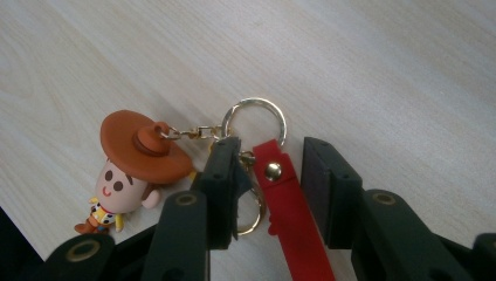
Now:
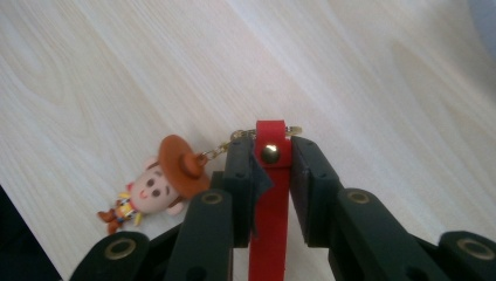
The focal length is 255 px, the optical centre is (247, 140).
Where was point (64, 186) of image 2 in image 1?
[50, 187]
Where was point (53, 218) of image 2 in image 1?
[45, 224]
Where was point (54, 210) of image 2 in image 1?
[45, 215]
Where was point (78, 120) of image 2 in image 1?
[51, 110]
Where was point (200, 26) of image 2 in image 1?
out of view
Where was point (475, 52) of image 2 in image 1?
out of view
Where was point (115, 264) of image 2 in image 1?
on the gripper
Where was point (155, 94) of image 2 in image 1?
[123, 61]
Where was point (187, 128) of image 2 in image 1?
[166, 92]
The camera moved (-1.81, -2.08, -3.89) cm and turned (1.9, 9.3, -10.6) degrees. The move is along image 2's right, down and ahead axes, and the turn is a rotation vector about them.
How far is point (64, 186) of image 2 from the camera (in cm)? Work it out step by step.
In image 1: (50, 187)
Lens distortion: small
Corrected for the turn = (50, 187) rotated by (-1.9, -9.3, 10.6) degrees = (-35, 157)
Parallax in x = -35 - 64 = -99 px
Pixels from centre = -35 - 247 = -282 px
Depth = (focal length * move right - pixels from centre * move ahead) / parallax = (255 * (-1.81) - (-282) * (-3.89)) / (-99) = (-461.55 - 1096.98) / (-99) = -1558.53 / (-99) = 15.7 cm
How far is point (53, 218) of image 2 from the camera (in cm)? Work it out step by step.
In image 1: (45, 224)
Lens distortion: small
Corrected for the turn = (45, 224) rotated by (-1.9, -9.3, 10.6) degrees = (-52, 199)
Parallax in x = -52 - 53 = -105 px
Pixels from centre = -52 - 247 = -299 px
Depth = (focal length * move right - pixels from centre * move ahead) / parallax = (255 * (-1.81) - (-299) * (-3.89)) / (-105) = (-461.55 - 1163.11) / (-105) = -1624.66 / (-105) = 15.5 cm
